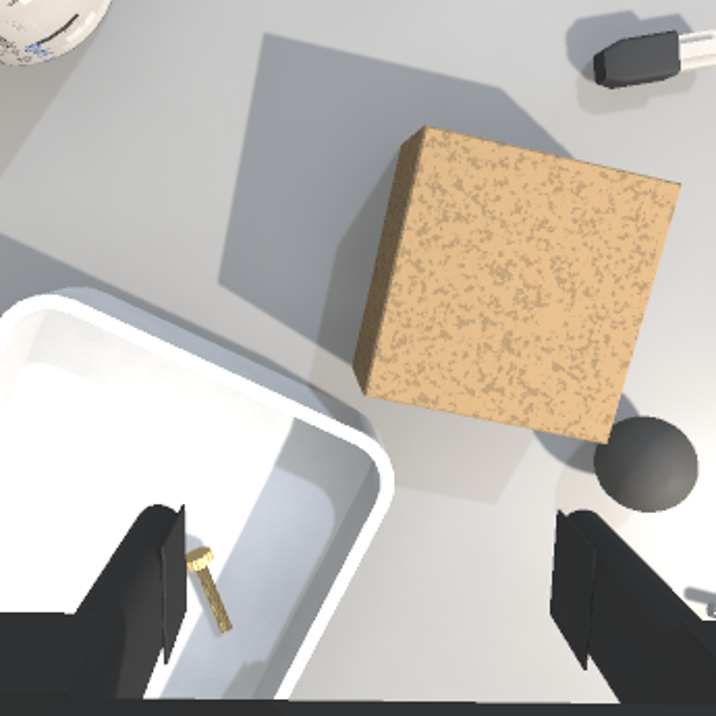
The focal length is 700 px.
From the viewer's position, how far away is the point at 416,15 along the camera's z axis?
250 millimetres

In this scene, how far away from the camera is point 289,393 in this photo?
24.5cm

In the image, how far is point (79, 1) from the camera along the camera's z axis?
0.703 feet

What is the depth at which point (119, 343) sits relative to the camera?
25.8 cm

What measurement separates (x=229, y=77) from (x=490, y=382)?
14.2 cm

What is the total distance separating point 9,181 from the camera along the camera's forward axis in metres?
0.247

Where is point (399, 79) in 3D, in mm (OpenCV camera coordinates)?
(15, -101, 253)

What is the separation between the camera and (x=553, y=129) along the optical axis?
10.29 inches

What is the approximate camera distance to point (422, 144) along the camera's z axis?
210 millimetres

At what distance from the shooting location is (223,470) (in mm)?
271

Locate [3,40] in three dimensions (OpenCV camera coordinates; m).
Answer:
(-0.109, -0.097, 0.208)
